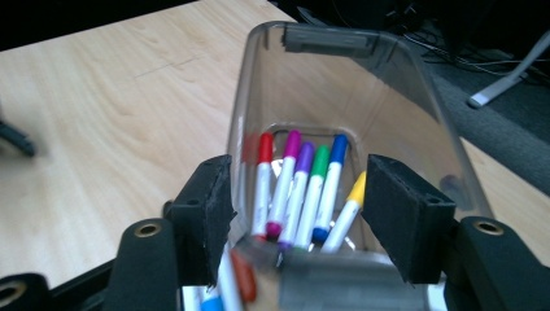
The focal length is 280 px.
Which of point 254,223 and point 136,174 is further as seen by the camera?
point 136,174

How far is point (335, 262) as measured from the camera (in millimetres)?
148

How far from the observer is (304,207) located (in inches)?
11.20

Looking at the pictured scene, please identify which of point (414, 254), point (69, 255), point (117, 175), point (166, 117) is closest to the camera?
point (414, 254)

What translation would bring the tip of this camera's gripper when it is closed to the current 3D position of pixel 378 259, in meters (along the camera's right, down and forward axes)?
(0.046, 0.049, 0.037)

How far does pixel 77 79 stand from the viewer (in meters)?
0.390

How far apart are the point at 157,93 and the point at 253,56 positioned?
20.2cm

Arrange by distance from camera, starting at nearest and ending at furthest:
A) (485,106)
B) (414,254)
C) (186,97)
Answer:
(414,254) < (186,97) < (485,106)

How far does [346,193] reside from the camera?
0.317 meters

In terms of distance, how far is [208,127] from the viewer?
14.12 inches

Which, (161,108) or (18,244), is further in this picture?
(161,108)

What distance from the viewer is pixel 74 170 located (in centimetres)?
30.6

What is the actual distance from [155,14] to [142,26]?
1.68 inches

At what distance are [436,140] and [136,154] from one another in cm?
30.6

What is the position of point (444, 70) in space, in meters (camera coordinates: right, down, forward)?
(0.960, -0.481, 1.584)

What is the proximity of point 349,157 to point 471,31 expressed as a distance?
1.567 metres

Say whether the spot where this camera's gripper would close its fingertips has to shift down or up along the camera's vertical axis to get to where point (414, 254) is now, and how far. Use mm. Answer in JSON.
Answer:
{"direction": "down", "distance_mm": 19}

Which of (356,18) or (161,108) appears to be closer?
(161,108)

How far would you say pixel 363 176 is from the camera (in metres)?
0.309

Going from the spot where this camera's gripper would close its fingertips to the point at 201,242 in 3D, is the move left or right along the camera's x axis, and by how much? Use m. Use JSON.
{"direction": "left", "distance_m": 0.027}

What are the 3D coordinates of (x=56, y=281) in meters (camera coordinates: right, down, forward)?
(-0.188, 0.109, 0.241)

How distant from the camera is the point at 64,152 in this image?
12.57 inches

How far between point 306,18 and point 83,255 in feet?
5.484

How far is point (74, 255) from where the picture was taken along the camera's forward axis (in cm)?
25.5

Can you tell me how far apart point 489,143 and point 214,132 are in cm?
140.7

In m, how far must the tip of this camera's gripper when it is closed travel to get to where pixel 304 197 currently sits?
0.186

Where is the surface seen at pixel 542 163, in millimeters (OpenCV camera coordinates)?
(1179, 37, 1231)
